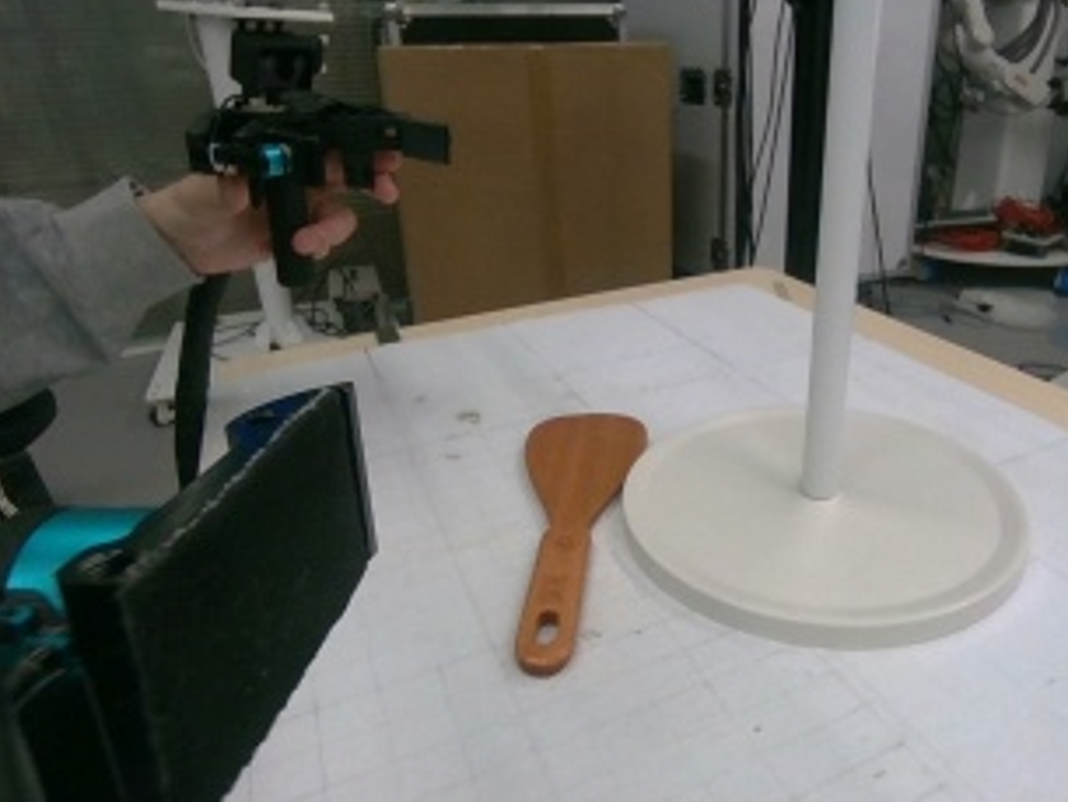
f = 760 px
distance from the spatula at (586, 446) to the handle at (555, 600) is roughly 142 mm
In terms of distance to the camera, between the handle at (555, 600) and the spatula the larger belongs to the spatula.
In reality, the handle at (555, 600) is 26 mm wide.
